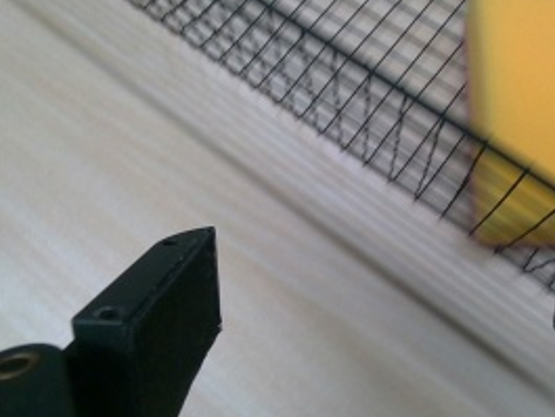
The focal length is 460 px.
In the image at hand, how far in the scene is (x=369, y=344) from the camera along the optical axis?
0.177m

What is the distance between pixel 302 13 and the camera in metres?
0.230

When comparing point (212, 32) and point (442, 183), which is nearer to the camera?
point (442, 183)

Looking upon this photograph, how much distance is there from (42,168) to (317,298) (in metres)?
0.142

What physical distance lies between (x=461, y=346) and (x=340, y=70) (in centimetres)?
13.6

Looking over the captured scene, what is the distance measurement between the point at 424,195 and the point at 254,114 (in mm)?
87

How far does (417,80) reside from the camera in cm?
20.8

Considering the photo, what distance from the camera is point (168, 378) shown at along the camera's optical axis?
76 mm

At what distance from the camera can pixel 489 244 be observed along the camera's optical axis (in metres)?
0.179

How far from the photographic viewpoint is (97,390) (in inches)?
2.69

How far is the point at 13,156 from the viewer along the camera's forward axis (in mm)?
233

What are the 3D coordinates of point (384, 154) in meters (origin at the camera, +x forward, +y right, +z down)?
(0.201, 0.048, -0.024)

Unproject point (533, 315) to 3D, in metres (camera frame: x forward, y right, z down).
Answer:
(0.169, 0.102, 0.043)

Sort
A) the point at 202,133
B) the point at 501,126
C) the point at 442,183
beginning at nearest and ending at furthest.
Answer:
the point at 501,126 → the point at 442,183 → the point at 202,133

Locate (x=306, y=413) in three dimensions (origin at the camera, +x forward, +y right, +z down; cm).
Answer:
(17.4, 1.2, 7.9)

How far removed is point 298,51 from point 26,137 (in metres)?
0.136

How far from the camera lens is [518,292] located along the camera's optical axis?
173 mm

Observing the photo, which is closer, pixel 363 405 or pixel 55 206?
pixel 363 405

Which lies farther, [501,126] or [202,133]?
[202,133]

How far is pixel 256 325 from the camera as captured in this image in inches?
7.40

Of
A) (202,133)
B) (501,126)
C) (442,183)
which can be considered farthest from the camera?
(202,133)

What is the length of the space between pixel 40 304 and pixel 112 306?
15.9 cm

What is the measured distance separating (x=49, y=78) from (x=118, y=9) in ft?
0.163
